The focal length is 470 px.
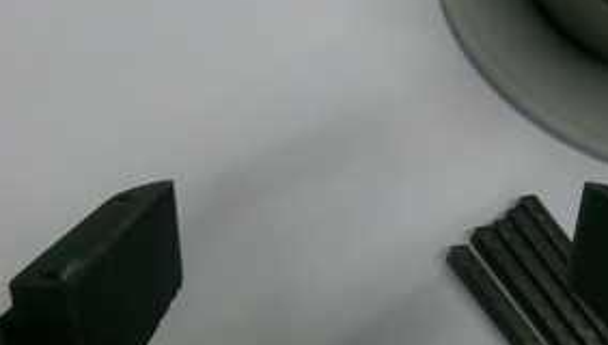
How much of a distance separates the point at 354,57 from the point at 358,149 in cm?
3.7

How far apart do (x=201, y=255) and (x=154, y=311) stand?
5.7 centimetres

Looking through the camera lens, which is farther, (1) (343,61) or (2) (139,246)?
(1) (343,61)

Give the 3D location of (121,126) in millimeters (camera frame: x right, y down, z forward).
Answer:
(-57, -15, 152)

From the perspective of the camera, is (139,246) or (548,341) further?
(548,341)

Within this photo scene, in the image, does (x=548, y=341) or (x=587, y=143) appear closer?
(x=548, y=341)

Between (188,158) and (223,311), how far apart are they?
4.8 centimetres

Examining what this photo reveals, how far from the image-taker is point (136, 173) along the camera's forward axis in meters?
0.146

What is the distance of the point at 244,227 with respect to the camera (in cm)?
14.0

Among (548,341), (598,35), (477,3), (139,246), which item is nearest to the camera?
(139,246)

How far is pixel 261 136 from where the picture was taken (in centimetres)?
15.2

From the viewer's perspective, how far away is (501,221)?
0.139m

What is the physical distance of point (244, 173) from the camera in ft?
0.483

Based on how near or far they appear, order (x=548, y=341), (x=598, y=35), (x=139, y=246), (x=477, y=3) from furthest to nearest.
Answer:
(x=477, y=3) > (x=598, y=35) > (x=548, y=341) > (x=139, y=246)

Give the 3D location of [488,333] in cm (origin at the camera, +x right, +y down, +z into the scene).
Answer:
(5.3, 4.6, 13.1)

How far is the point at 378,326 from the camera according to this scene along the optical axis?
0.428ft

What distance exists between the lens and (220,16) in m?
0.171

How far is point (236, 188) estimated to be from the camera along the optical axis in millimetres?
145

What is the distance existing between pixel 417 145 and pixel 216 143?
65 mm

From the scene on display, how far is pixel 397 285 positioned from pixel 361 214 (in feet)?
0.078

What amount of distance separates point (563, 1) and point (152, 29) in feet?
0.465

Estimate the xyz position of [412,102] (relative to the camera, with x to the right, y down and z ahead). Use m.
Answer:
(0.038, -0.024, 0.160)

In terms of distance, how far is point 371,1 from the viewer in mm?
178
